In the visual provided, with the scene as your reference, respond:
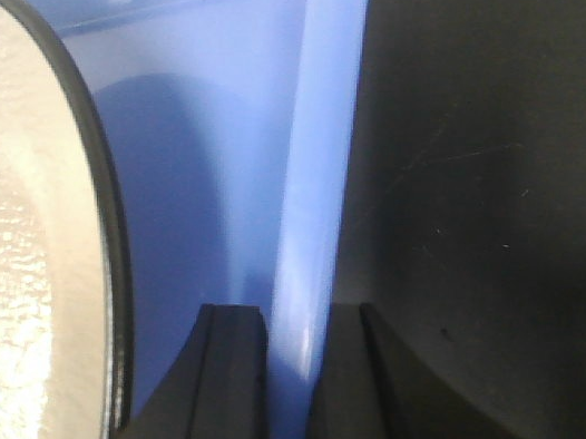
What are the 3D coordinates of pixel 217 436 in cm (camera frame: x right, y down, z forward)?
(-1.0, 2.8, 7.2)

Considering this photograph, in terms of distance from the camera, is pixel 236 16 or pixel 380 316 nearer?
pixel 380 316

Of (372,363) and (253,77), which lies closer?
(372,363)

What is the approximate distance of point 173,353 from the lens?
166 mm

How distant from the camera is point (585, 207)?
0.29 meters

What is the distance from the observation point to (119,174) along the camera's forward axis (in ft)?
0.61

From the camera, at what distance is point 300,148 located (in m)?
0.10

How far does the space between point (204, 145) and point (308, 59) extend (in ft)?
0.28

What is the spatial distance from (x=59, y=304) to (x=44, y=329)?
17 mm

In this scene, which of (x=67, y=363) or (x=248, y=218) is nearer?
(x=67, y=363)

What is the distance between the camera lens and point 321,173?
0.334 ft

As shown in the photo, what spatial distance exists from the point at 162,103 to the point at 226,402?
13.2 cm

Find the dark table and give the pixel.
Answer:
[488, 173]

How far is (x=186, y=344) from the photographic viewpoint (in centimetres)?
9.5

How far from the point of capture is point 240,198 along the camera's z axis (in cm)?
17.7

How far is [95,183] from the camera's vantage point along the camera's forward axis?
0.352 ft

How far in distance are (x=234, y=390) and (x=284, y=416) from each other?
1.5 centimetres

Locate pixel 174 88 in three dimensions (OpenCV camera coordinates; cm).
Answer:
(-4.1, -4.5, 18.9)
